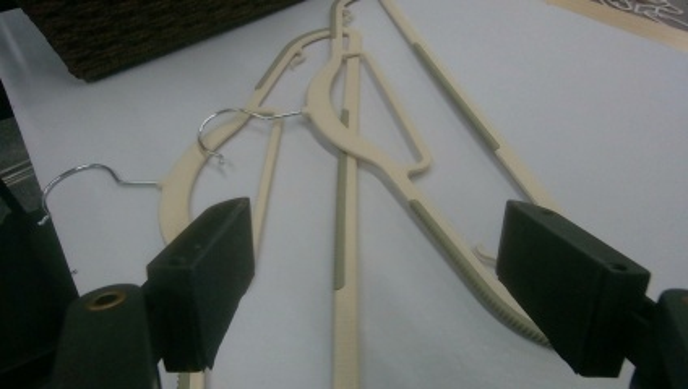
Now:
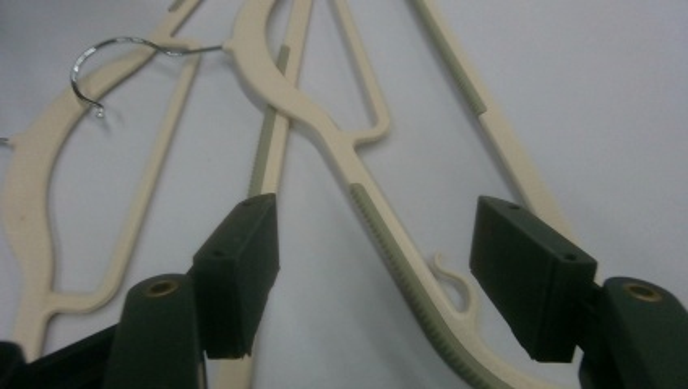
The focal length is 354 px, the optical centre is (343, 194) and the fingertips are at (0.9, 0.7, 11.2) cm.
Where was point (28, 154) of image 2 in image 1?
[172, 192]
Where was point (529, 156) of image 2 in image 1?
[536, 178]
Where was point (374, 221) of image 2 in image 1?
[430, 224]
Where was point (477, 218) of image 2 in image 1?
[506, 221]
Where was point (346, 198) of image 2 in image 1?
[407, 213]
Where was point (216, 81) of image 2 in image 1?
[297, 137]
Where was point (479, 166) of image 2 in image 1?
[500, 186]
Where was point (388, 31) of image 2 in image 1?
[419, 96]
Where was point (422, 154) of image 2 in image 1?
[458, 179]
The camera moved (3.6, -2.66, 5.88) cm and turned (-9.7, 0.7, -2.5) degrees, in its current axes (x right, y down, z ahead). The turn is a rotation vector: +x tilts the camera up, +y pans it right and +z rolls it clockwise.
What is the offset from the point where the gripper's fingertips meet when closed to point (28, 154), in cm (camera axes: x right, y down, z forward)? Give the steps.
In image 1: (172, 192)
Lens distortion: small
Without the rotation = (172, 192) rotated by (9.7, -0.7, 2.5) degrees = (165, 123)
Disparity in x = 165 - 28 = 137 px
Pixels from centre = 165 - 343 = -178 px
Depth = (focal length * move right - pixels from centre * move ahead) / disparity = (354 * 3.6 - (-178) * 5.88) / 137 = (1274.4 - (-1046.64)) / 137 = 2321.04 / 137 = 16.9 cm
Right of the camera ≈ -15.2 cm
Down from the camera ≈ -1.9 cm
From the fingertips = (right, down, depth) - fingertips = (-15.2, -1.9, 16.9) - (0.9, 0.7, 11.2) = (-16.1, -2.6, 5.7) cm
Between the fingers? no
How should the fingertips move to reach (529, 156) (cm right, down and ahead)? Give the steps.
In image 1: (536, 178)
Lens distortion: small
Without the rotation = (536, 178) rotated by (9.7, -0.7, 2.5) degrees = (536, 126)
Disparity in y = 126 - 156 = -30 px
Pixels from centre = 126 - 194 = -68 px
Depth = (focal length * move down - pixels from centre * move ahead) / disparity = (354 * (-2.66) - (-68) * 5.88) / (-30) = (-941.64 - (-399.84)) / (-30) = -541.8 / (-30) = 18.1 cm
Right of the camera = (x - centre x) * depth / focal length = (529 - 343) * 18.1 / 354 = 9.5 cm
Down from the camera = (y - centre y) * depth / focal length = (156 - 194) * 18.1 / 354 = -1.9 cm
From the fingertips = (right, down, depth) - fingertips = (9.5, -1.9, 18.1) - (0.9, 0.7, 11.2) = (8.6, -2.6, 6.9) cm
Between the fingers? no
